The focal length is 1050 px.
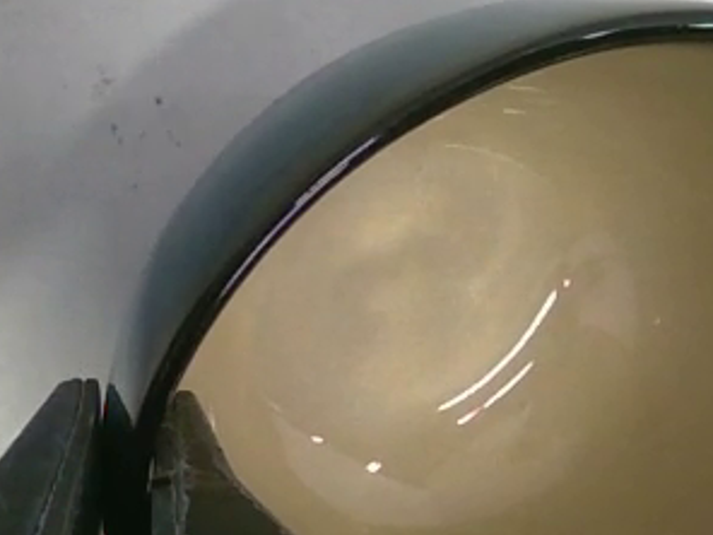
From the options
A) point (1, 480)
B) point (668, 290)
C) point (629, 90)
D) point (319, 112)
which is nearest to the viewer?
point (1, 480)

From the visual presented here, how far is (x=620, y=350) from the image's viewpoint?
18.1cm

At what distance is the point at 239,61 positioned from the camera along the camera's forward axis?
7.45 inches

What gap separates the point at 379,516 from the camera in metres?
0.18

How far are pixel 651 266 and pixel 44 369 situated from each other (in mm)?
106

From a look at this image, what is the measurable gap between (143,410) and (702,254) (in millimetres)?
96

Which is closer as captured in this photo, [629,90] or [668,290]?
[629,90]

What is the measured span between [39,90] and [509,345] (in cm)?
9.0

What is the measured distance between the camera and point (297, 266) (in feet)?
0.56

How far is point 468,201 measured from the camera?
17.4cm

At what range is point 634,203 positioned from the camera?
0.17m

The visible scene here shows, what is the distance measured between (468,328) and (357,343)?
0.063 feet

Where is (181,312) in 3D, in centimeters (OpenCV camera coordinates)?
(-1.8, 0.5, 10.8)

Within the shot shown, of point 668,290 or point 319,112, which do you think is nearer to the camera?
point 319,112

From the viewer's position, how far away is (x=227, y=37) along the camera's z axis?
0.19 m

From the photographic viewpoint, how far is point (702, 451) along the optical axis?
0.588 ft

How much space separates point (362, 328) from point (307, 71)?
0.05m

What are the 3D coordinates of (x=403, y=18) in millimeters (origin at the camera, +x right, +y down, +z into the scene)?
(8, -48, 206)

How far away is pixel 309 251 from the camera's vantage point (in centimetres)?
17.1

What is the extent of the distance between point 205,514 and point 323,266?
0.08m

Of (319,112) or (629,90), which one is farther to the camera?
(629,90)

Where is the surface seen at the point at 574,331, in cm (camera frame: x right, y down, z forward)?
(3.5, 1.1, 18.2)

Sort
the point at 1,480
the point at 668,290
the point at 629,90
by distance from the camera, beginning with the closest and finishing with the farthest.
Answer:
the point at 1,480, the point at 629,90, the point at 668,290
